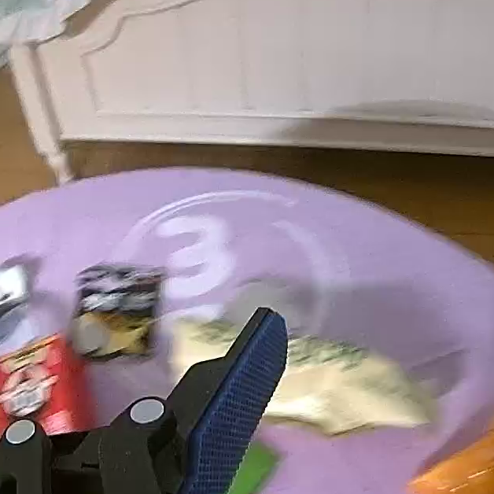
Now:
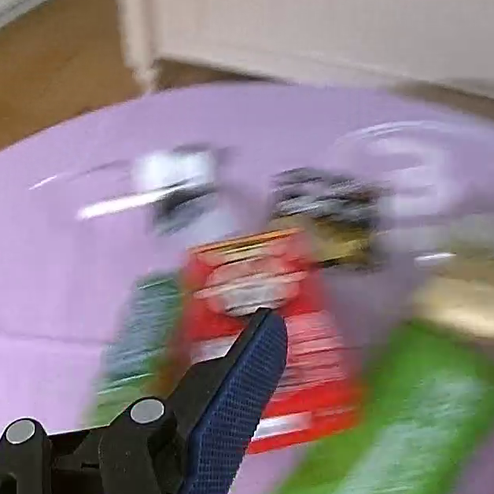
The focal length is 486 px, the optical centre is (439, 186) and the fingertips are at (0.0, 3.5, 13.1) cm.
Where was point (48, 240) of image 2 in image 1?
out of view
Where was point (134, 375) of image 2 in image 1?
out of view
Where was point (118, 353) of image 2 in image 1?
out of view
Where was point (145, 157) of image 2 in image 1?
out of view
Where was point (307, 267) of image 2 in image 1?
[62, 370]
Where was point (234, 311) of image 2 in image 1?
[14, 414]
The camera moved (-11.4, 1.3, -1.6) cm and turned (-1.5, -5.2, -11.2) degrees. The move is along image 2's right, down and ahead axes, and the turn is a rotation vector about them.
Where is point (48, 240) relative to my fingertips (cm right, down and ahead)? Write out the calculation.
Same point in image 1: out of view, so can't triangulate
Depth ≈ 19.9 cm
Right of the camera ≈ -21.2 cm
Down from the camera ≈ 2.9 cm
From the fingertips = (right, down, depth) − fingertips = (-21.2, 2.9, 19.9) − (0.0, 3.5, 13.1) = (-21.2, -0.6, 6.8) cm
Is that point where the fingertips would close? no
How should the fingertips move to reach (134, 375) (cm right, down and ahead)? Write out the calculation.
Same point in image 1: out of view, so can't triangulate
Depth ≈ 15.0 cm
Right of the camera ≈ -11.8 cm
Down from the camera ≈ 7.3 cm
From the fingertips = (right, down, depth) − fingertips = (-11.8, 7.3, 15.0) − (0.0, 3.5, 13.1) = (-11.8, 3.8, 1.9) cm
Is that point where the fingertips would close? no
